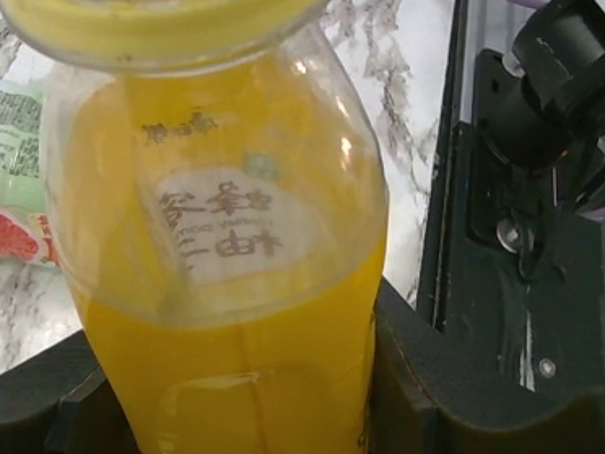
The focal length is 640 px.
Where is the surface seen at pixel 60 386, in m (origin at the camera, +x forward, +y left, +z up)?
(0.080, 0.030, -0.020)

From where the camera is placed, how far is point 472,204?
479mm

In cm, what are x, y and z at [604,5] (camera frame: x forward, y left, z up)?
(38.3, -18.4, 13.5)

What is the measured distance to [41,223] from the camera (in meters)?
0.321

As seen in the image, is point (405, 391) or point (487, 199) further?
point (487, 199)

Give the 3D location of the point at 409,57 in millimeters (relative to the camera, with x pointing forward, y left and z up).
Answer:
(545, -92, 146)

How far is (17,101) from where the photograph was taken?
33.1 centimetres

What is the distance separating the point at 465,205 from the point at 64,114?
0.435m

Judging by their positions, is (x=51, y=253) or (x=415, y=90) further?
(x=415, y=90)

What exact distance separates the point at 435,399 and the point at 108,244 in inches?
1.69

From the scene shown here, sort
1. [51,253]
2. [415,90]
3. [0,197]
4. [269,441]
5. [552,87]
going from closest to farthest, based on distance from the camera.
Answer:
1. [269,441]
2. [0,197]
3. [51,253]
4. [552,87]
5. [415,90]

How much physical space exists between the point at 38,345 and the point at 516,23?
507 mm

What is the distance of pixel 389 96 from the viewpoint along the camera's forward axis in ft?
1.695

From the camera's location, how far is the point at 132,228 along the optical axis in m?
0.072

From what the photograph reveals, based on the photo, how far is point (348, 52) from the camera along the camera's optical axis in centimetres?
52.6

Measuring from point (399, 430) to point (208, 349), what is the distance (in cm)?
2.7

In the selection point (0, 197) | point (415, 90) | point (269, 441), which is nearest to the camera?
point (269, 441)

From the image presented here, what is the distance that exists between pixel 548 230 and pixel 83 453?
46.9 centimetres

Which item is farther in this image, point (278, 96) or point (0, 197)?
point (0, 197)

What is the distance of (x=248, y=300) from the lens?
7.5cm

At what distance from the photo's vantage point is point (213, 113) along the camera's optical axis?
66mm

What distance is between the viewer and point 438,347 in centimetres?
9.8
